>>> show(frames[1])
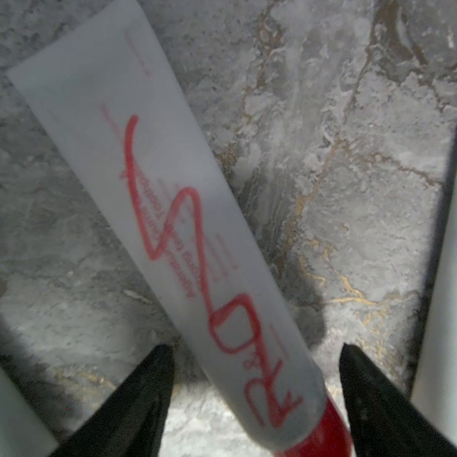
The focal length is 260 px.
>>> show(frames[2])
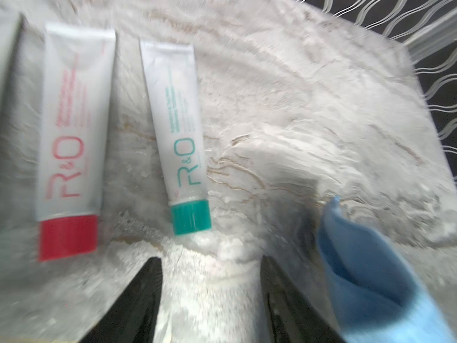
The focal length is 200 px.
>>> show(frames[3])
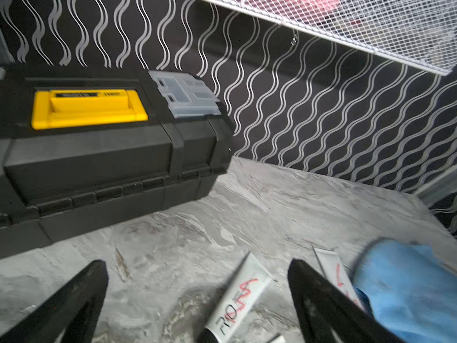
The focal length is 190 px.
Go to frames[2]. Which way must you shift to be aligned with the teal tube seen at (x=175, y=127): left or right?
left
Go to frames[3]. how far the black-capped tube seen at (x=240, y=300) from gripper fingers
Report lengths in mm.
243
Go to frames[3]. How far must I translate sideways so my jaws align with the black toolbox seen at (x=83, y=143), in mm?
left: 126
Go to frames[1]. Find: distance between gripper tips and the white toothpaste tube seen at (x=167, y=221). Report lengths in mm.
60
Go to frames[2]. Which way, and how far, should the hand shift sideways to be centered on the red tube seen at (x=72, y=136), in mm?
left: 89
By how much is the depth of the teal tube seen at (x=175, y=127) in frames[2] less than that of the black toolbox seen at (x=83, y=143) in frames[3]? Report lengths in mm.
55
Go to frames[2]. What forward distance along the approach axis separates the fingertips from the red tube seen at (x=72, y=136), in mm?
54
